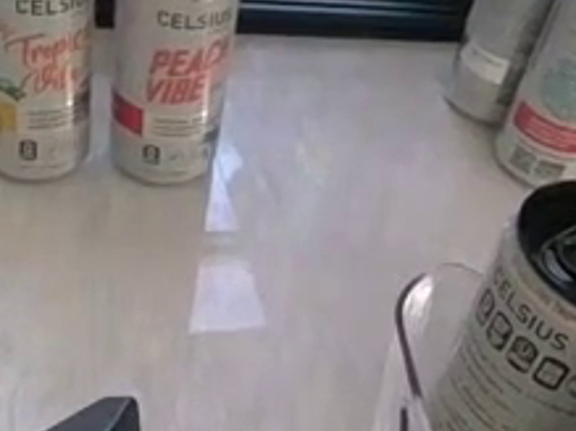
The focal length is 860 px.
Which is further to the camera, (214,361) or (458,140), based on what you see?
(458,140)

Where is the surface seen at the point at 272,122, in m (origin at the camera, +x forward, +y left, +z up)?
(0.517, 0.009, 0.055)

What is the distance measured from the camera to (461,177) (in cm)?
51.1

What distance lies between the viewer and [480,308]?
0.234 metres

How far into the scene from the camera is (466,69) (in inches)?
21.34

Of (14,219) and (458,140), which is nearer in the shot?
(14,219)

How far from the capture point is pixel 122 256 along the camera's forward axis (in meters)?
0.413

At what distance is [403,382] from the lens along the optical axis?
0.845 ft

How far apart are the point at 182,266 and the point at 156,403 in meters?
0.082

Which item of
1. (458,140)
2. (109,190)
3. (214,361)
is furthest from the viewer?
(458,140)

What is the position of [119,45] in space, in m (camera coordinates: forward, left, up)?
(0.409, 0.079, 0.079)

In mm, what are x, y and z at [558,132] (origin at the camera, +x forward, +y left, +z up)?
(487, -155, 47)

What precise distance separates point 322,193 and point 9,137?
16.7 centimetres

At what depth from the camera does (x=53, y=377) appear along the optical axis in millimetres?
355

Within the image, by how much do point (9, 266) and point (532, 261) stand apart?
0.262 meters

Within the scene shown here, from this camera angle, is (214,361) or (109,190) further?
(109,190)

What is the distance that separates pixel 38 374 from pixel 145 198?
0.401 ft

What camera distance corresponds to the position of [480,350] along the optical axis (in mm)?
235

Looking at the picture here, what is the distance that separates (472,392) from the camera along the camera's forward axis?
24.4cm

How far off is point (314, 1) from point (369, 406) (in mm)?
326

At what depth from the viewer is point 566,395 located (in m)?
0.221

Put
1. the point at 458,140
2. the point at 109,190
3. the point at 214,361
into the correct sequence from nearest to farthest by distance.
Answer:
the point at 214,361, the point at 109,190, the point at 458,140

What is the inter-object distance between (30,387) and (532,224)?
0.728 ft
